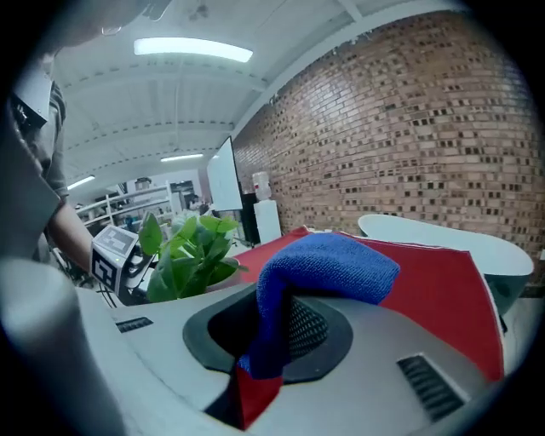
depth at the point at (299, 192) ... 6.8 feet
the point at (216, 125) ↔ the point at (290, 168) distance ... 10.5 feet
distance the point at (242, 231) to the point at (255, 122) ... 8.8 feet
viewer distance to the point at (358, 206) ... 4.4 feet
